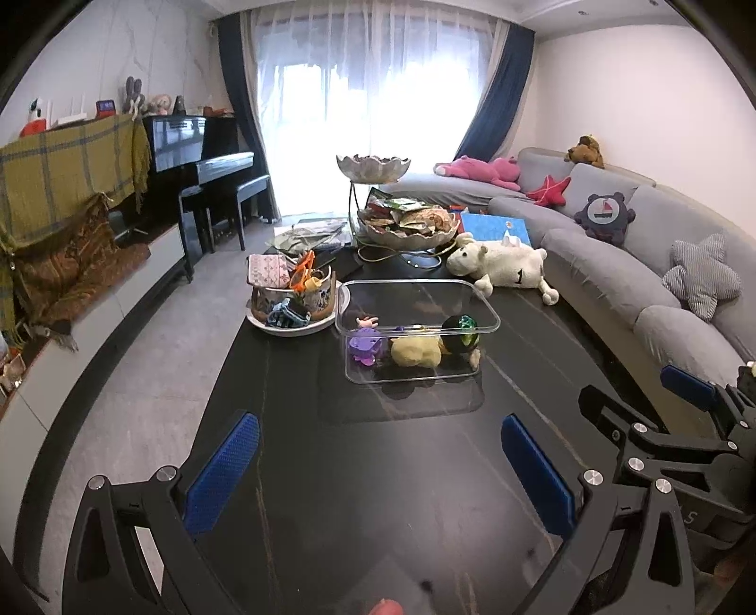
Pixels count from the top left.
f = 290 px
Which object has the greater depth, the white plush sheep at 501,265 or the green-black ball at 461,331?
the white plush sheep
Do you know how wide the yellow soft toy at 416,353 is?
4.3 cm
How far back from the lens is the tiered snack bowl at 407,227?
67.1 cm
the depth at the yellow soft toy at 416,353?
40.0 cm
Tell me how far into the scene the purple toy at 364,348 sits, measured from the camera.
44.0 cm
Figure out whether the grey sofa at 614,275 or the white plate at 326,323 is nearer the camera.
the white plate
